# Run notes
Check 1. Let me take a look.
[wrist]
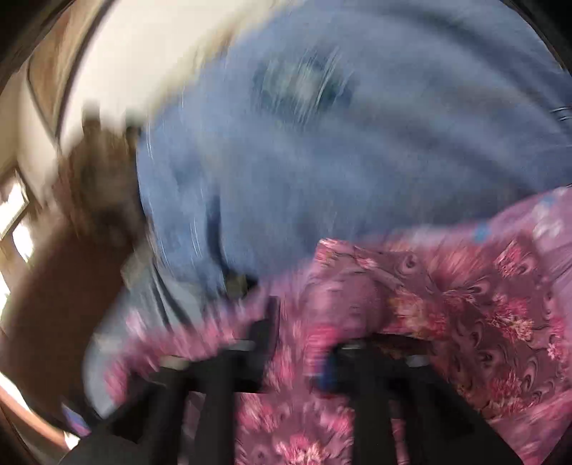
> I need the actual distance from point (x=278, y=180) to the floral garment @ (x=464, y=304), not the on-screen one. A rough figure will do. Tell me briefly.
About 299 mm, straight-line.
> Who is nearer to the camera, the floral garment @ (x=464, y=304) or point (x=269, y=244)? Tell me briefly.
The floral garment @ (x=464, y=304).
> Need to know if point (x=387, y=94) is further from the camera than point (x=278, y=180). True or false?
False
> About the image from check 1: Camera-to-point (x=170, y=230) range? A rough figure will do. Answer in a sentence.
I'd say 483 mm.
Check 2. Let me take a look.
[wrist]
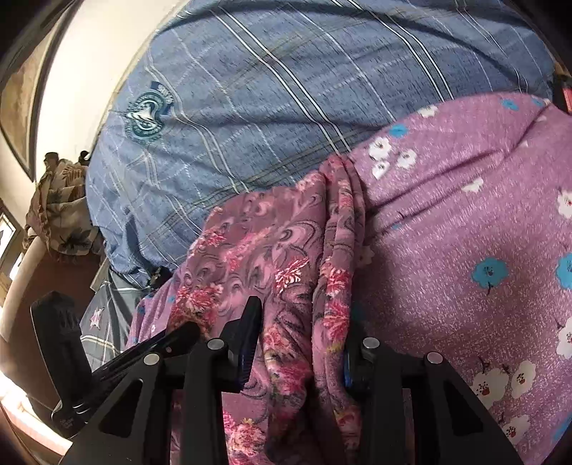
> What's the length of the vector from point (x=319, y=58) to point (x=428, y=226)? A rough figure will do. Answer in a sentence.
It's about 214 mm.
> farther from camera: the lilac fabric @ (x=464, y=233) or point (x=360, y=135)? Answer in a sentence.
That would be point (x=360, y=135).
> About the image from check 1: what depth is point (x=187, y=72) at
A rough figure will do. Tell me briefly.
Somewhere near 464 mm.
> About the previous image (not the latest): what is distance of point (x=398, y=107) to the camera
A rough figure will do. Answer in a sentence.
The camera is 211 mm from point (x=398, y=107).
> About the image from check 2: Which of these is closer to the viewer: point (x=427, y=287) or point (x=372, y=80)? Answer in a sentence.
Point (x=427, y=287) is closer.
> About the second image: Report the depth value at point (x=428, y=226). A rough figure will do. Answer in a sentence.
The camera is 135 mm from point (x=428, y=226).
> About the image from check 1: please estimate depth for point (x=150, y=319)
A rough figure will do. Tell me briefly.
411 mm from the camera.
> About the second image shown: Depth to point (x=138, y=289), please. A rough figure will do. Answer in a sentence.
I'd say 499 mm.
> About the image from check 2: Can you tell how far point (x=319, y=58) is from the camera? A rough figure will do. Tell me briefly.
Around 182 mm.
